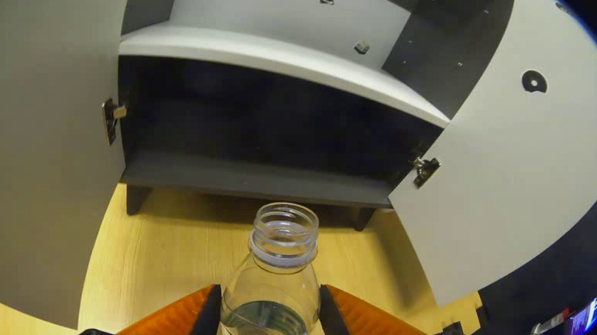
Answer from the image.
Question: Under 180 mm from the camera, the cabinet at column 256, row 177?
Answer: No

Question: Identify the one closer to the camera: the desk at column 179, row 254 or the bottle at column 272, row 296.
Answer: The bottle

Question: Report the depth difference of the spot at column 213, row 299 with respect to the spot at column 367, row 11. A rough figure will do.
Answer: -316 mm

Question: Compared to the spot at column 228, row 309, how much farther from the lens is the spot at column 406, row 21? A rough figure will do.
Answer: 342 mm

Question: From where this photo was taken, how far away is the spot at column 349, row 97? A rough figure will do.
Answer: 562 mm

